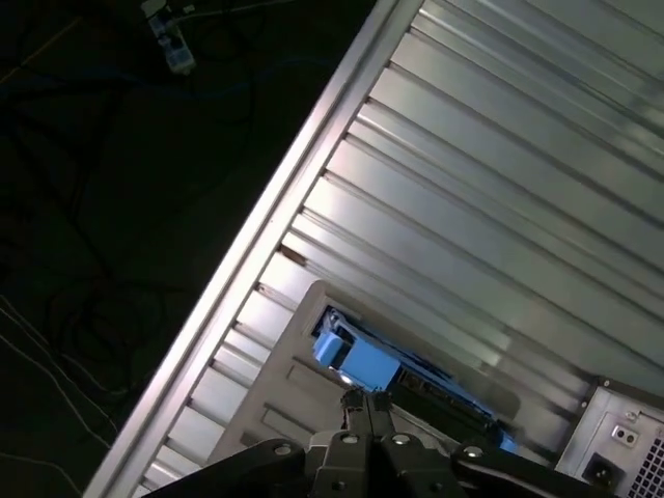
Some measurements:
How far is the grey holder near (272, 410) from where the picture was taken? No need to be exact. -> The scene depth at the grey holder near (272, 410) is 0.35 m.
Tell me how far it is between the grey holder near (272, 410) and the disk near (363, 363). No need to be exact. -> The grey holder near (272, 410) and the disk near (363, 363) sit about 0.17 m from each other.
Estimate depth: the disk near (363, 363). No need to be exact. -> Along the camera's viewing axis, the disk near (363, 363) is 0.21 m out.
What's the depth of the spot at (136, 304) in this frame? No need to be exact. -> The spot at (136, 304) appears at a camera distance of 1.18 m.
